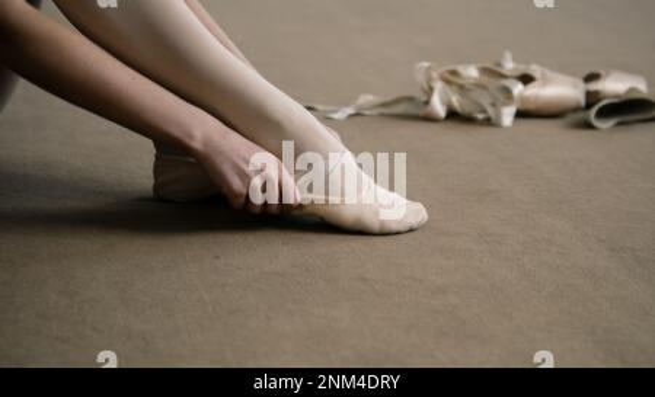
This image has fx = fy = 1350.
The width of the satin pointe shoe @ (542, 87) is 0.08m.
